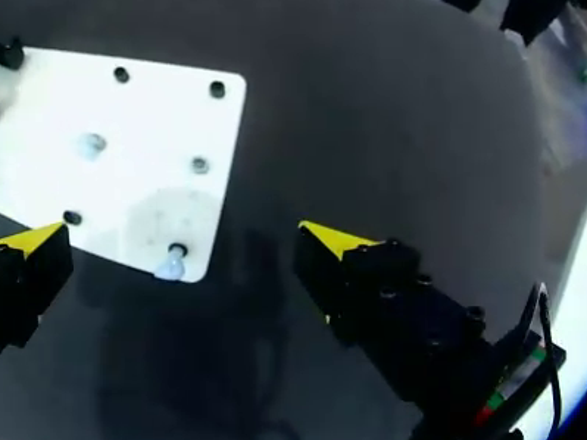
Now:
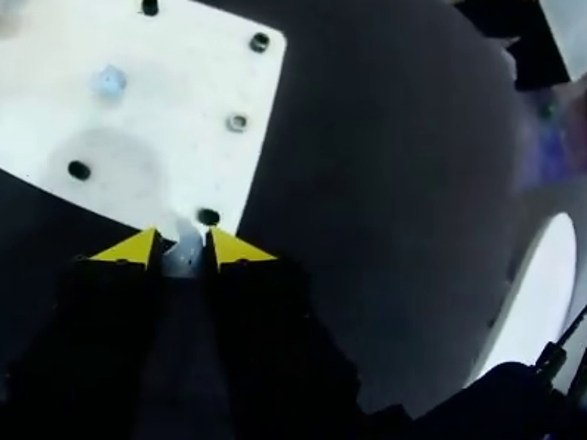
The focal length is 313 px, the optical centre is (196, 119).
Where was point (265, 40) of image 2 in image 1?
[221, 87]
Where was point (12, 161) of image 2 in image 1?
[23, 213]
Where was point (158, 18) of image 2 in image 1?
[129, 84]
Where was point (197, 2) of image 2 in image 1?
[162, 63]
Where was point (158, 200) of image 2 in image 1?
[136, 238]
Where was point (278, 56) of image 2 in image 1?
[238, 98]
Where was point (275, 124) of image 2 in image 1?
[240, 160]
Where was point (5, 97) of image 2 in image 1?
[15, 163]
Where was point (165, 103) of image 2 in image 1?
[137, 156]
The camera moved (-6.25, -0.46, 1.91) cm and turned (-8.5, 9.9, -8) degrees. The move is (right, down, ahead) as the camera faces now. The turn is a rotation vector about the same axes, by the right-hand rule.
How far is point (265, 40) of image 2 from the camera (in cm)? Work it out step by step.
In image 1: (221, 87)
Lens distortion: small
Corrected for the turn = (221, 87) rotated by (8.5, -9.9, 8) degrees = (174, 39)
Disparity in x = 174 - 265 = -91 px
Pixels from centre = 174 - 196 = -22 px
Depth = (focal length * move right - pixels from centre * move ahead) / disparity = (313 * (-6.25) - (-22) * 1.91) / (-91) = (-1956.25 - (-42.02)) / (-91) = -1914.23 / (-91) = 21.0 cm
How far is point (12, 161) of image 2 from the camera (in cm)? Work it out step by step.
In image 1: (23, 213)
Lens distortion: too large to triangulate
Depth ~ 17.6 cm
